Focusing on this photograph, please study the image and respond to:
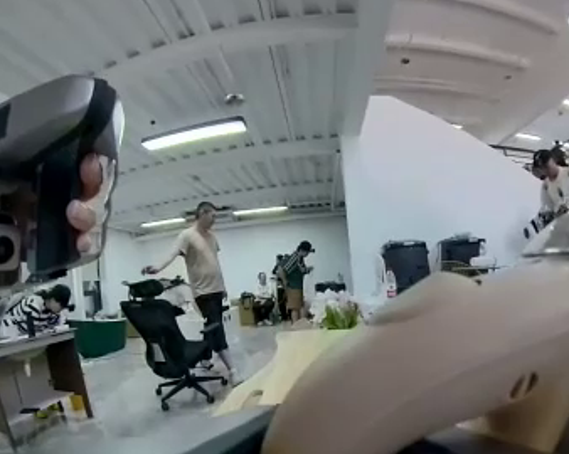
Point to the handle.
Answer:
[433,355]

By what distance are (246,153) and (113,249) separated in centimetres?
447.1

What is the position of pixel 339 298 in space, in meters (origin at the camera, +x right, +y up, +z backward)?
(0.172, -0.224, -0.768)

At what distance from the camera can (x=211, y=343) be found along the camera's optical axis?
2.20 m

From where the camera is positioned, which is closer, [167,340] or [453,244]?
[167,340]

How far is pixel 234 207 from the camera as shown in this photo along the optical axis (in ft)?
18.49

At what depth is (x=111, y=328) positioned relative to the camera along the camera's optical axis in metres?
4.17

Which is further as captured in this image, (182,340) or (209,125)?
(209,125)

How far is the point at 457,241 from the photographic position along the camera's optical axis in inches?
109.25

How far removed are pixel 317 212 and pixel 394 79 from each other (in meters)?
4.03

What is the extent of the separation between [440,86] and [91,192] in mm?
7891

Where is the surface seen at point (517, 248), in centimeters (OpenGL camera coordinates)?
(368.2, -16.0, -309.3)

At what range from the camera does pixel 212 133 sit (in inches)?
106.62

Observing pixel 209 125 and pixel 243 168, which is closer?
pixel 209 125

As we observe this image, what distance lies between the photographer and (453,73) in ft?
17.42

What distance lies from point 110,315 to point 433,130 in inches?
303.23

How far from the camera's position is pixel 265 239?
5.78m

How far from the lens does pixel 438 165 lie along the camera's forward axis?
3295 mm
